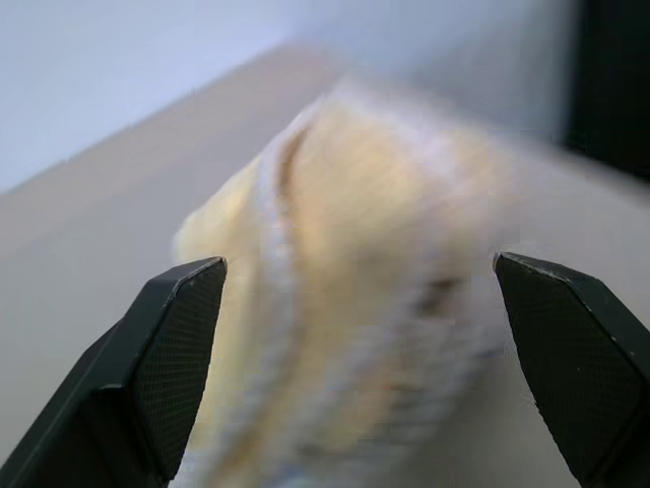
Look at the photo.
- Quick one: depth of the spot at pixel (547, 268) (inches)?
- 3 inches or so.
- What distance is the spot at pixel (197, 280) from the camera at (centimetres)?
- Roughly 8 centimetres.
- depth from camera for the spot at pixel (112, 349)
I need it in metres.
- Roughly 0.06 metres from the viewpoint.
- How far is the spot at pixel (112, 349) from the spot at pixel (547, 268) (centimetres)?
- Around 8 centimetres.
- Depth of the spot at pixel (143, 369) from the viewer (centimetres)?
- It's about 6 centimetres away.
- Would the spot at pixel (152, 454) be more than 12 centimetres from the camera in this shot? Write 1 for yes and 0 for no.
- 0
